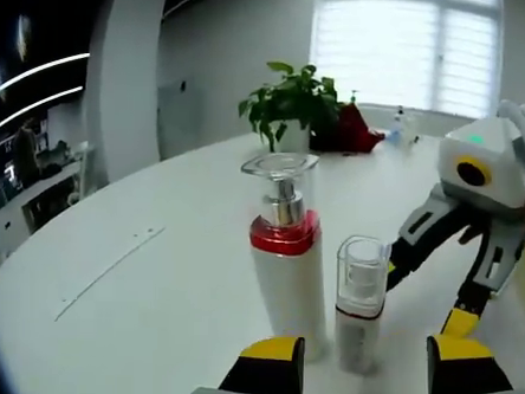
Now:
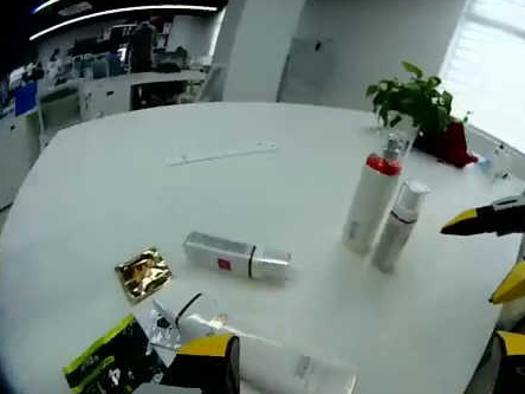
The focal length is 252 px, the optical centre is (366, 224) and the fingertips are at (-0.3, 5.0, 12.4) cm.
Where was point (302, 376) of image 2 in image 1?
out of view
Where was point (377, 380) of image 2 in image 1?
out of view
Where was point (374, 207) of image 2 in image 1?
[302, 300]
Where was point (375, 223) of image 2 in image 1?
[315, 321]
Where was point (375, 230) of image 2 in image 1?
[320, 327]
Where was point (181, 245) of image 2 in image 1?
out of view
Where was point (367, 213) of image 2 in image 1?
[296, 312]
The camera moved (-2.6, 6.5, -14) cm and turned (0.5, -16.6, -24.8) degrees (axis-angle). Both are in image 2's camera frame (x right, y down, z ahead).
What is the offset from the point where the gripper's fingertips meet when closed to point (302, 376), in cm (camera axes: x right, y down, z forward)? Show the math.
Match in image 1: out of view, so can't triangulate
Estimated depth ≈ 16.9 cm
Right of the camera ≈ -5.1 cm
Down from the camera ≈ 12.1 cm
From the fingertips = (right, down, depth) - fingertips = (-5.1, 12.1, 16.9) - (-0.3, 5.0, 12.4) = (-4.8, 7.1, 4.5) cm
Is that point where the fingertips would close? no
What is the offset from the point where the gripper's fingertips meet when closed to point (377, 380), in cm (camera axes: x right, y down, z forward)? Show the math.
Match in image 1: out of view, so can't triangulate
Estimated depth ≈ 20.0 cm
Right of the camera ≈ 1.1 cm
Down from the camera ≈ 14.4 cm
From the fingertips = (right, down, depth) - fingertips = (1.1, 14.4, 20.0) - (-0.3, 5.0, 12.4) = (1.4, 9.4, 7.6) cm
Is that point where the fingertips would close? no
